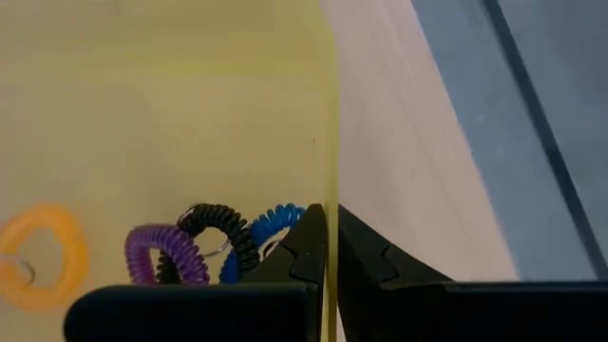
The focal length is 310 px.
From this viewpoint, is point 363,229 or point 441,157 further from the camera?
point 441,157

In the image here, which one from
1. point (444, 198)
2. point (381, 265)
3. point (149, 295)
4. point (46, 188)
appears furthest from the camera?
point (444, 198)

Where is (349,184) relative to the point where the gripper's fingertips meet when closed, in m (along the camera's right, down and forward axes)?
(0.021, -0.008, 0.101)

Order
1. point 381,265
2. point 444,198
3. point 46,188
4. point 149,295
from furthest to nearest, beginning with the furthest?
1. point 444,198
2. point 46,188
3. point 381,265
4. point 149,295

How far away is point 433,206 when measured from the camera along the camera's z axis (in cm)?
21.7

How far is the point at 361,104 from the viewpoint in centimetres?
21.7

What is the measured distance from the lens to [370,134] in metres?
0.216

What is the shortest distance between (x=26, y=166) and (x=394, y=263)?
206 mm

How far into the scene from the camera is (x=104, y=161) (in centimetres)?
17.5

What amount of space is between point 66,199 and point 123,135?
1.86 inches

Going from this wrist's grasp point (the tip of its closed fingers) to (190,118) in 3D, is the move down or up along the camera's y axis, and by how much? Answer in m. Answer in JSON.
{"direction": "up", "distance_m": 0.047}

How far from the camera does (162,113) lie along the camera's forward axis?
178 millimetres

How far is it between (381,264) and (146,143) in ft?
0.514

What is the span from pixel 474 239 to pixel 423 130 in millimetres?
86

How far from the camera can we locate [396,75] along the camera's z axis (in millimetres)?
222

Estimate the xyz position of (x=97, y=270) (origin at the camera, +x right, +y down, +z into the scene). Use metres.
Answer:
(-0.113, 0.056, 0.171)

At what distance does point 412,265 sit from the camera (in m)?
0.066

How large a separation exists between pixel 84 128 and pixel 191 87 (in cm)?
6.5

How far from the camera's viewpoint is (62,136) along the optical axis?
0.573ft

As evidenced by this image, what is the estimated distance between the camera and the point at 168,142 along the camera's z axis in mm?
178

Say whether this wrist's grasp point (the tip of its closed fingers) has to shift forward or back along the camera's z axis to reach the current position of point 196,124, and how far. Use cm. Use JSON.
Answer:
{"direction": "forward", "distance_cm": 7.0}

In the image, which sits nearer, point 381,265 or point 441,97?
point 381,265

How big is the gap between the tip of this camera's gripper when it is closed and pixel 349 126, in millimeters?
117

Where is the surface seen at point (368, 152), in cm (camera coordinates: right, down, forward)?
(4.5, -1.1, 21.4)

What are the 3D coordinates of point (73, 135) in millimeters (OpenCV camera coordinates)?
(-129, -19, 175)

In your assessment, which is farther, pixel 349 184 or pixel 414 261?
pixel 349 184

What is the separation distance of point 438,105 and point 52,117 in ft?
0.806
